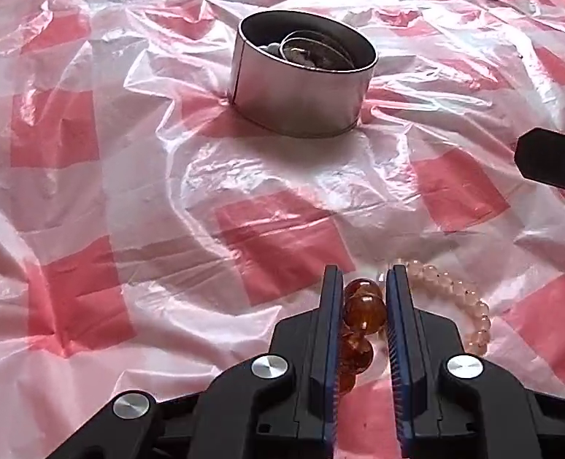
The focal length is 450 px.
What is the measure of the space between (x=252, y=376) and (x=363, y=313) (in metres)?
0.049

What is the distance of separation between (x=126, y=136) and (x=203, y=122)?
0.049m

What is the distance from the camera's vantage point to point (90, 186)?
0.756ft

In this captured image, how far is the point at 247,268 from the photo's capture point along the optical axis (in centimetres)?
21.6

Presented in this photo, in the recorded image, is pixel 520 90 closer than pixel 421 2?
Yes

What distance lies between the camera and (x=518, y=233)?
24.2 centimetres

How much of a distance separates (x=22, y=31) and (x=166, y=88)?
0.140m

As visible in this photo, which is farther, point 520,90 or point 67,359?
point 520,90

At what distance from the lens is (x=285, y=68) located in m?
0.255

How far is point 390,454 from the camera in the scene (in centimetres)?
16.5

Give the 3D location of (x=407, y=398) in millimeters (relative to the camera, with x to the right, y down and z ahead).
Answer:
(22, 32, 78)

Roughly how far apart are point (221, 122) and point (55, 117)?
0.106 meters

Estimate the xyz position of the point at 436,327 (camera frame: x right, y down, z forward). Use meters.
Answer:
(0.034, 0.023, 0.098)

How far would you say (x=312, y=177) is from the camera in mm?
253

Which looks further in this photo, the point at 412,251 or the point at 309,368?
the point at 412,251

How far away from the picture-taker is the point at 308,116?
278 millimetres

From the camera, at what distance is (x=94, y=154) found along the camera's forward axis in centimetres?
24.1
